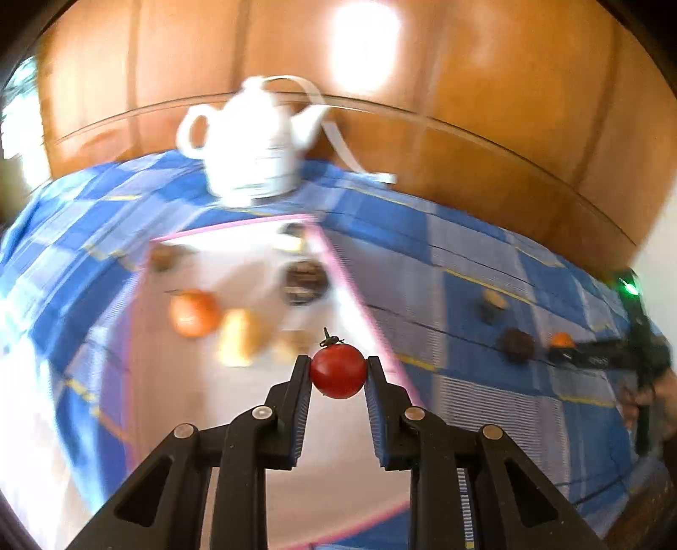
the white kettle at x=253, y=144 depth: 0.297 metres
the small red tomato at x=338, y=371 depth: 0.103 metres
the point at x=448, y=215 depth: 0.442 metres
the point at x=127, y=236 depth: 0.264 metres
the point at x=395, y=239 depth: 0.348 metres
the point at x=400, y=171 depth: 0.475 metres
